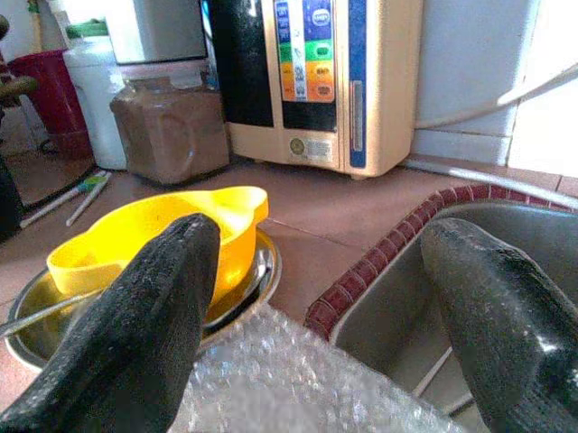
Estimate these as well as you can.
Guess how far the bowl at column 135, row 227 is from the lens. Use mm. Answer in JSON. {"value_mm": 266}
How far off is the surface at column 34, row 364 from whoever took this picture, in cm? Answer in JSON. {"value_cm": 17.4}
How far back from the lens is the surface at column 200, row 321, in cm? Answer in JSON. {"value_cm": 8.7}
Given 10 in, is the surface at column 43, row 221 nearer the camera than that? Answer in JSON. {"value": false}
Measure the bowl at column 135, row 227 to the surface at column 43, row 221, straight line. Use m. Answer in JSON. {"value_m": 0.197}
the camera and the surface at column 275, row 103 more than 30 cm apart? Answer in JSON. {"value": true}
